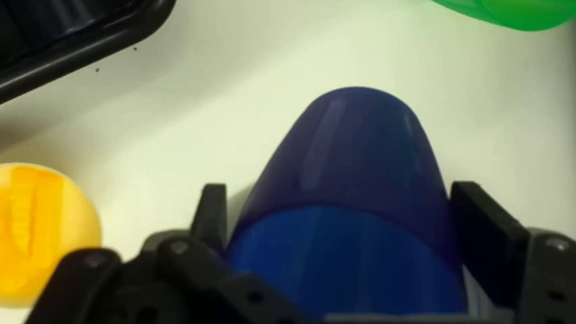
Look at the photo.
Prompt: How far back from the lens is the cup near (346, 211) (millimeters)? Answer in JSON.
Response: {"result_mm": 133}

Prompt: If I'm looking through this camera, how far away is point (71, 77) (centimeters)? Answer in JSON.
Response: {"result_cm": 26.6}

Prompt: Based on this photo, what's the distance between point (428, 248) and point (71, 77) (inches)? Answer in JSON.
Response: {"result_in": 8.5}

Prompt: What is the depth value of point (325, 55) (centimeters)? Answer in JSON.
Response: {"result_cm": 31.1}

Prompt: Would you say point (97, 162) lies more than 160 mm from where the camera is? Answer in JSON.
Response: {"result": true}

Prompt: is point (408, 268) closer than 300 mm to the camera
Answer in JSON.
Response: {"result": true}

